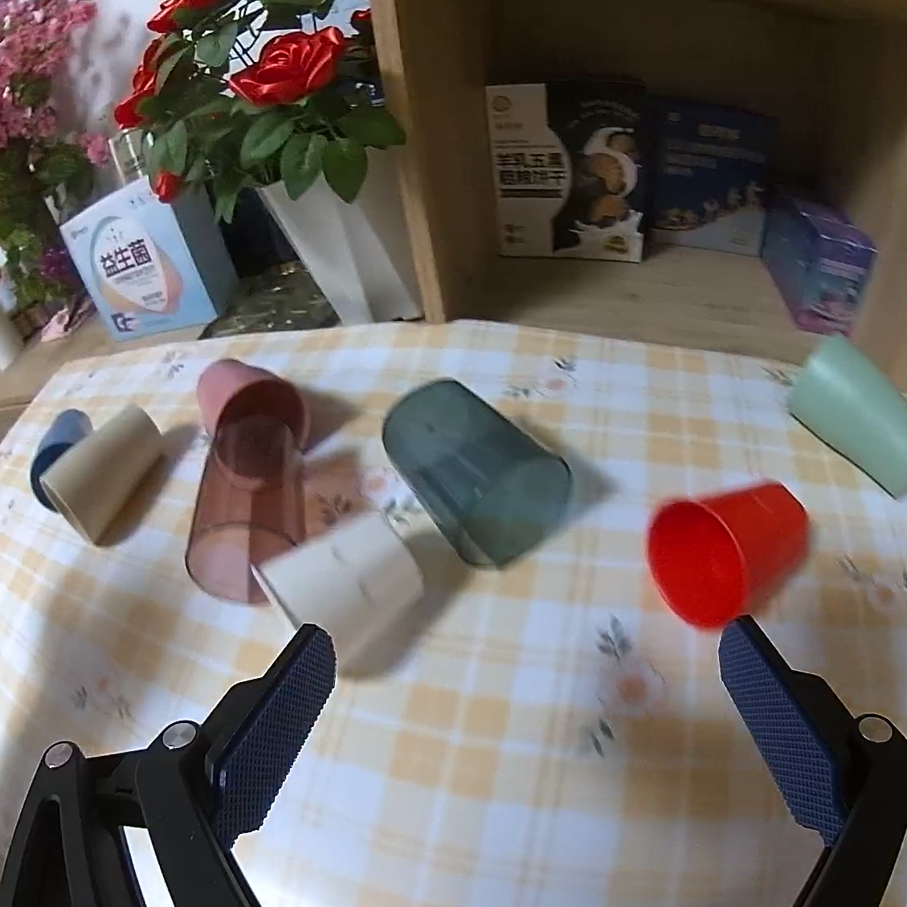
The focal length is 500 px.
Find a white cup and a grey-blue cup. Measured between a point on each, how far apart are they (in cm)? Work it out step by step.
White cup: pixel (345, 585), depth ≈ 20.9 cm
Grey-blue cup: pixel (479, 472), depth ≈ 23.0 cm
Offset across the image ≈ 7.7 cm
Depth offset = 23.0 - 20.9 = 2.1 cm
Straight-line distance = sqrt(offset across the image^2 + depth offset^2) = sqrt(7.7^2 + 2.1^2) = 8.0 cm
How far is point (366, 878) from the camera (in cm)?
16.7
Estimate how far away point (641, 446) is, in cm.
32.3
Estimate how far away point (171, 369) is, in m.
0.447
